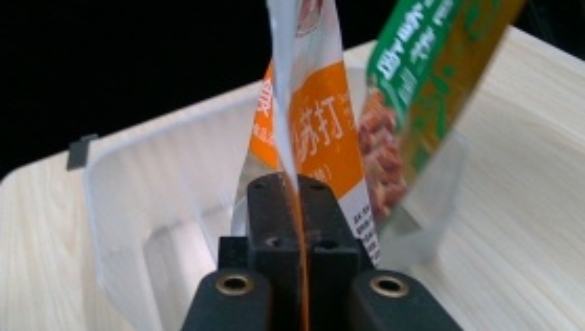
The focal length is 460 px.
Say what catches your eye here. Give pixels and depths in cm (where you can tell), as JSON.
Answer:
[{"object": "clear plastic bin", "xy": [152, 208]}, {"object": "orange-and-white snack pouch", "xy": [305, 130]}, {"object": "green snack bag", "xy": [432, 59], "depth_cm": 26.7}]

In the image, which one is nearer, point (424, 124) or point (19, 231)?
point (424, 124)

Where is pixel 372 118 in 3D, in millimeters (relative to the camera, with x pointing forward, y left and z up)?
(337, -56, 34)

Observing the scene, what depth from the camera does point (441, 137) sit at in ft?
0.774

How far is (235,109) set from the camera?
353 mm

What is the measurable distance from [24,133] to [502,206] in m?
0.914

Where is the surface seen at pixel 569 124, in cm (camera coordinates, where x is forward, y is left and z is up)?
(43.8, -24.5, 3.6)

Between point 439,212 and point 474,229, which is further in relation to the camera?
point 474,229

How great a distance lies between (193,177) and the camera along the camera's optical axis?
0.370 meters

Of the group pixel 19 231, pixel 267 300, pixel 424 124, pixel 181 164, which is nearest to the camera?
pixel 267 300

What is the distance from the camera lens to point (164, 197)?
36.7 centimetres

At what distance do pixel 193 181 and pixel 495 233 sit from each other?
23.6 cm

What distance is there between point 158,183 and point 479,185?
26.2 cm

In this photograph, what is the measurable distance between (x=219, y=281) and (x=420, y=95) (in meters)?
0.228

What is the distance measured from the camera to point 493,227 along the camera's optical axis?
0.362 m

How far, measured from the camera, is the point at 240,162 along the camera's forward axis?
382mm

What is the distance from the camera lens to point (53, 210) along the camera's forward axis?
0.410m

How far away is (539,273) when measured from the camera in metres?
0.331
